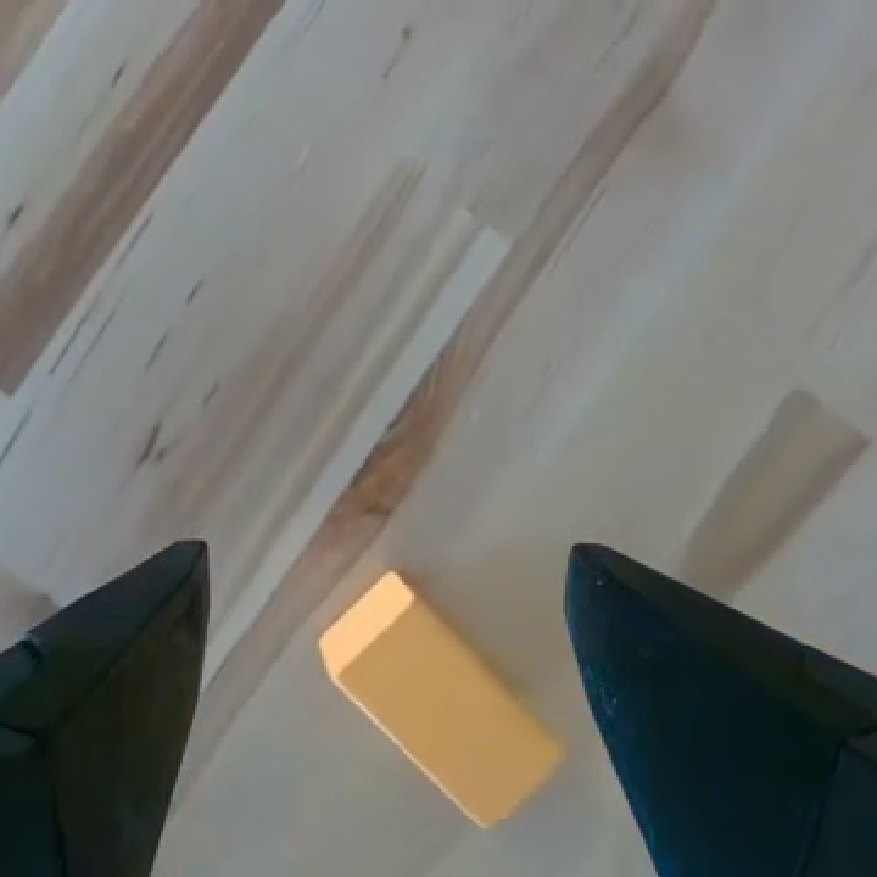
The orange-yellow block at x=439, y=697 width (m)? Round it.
about 0.03 meters
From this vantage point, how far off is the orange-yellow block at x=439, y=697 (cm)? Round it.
about 19 centimeters
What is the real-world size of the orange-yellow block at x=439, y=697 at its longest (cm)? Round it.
about 7 centimeters
